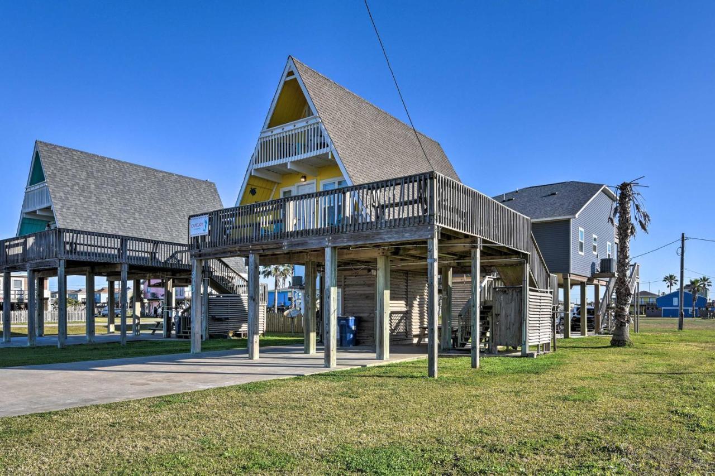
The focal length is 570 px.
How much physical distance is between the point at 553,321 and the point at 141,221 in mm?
22346

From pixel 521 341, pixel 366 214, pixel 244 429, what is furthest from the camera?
pixel 521 341

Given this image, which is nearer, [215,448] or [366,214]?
[215,448]

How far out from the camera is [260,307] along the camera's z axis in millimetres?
27391

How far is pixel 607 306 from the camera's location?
3244 cm

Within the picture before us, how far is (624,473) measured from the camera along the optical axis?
18.1ft

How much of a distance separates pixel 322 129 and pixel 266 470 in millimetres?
13519

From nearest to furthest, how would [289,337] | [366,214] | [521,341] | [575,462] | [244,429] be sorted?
[575,462] → [244,429] → [366,214] → [521,341] → [289,337]

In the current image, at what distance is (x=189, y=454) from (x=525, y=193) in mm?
32193

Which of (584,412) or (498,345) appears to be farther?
(498,345)

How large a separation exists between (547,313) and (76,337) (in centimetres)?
2205

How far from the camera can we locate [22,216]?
30.4 meters

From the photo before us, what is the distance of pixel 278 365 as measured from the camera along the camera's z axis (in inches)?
565

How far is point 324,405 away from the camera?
28.9 feet

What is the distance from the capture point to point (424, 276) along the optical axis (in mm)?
23422

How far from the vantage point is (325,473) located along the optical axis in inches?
214

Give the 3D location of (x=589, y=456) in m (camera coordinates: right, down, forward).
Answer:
(2.48, 2.34, 6.09)

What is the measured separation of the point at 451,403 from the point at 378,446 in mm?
2943

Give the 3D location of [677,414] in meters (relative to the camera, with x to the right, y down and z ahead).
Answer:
(4.64, 2.56, 8.23)

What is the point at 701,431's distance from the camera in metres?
7.21

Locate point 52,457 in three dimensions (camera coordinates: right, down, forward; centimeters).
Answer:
(-317, 228, 590)

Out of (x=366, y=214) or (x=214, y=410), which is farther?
(x=366, y=214)

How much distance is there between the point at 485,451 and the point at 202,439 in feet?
10.7
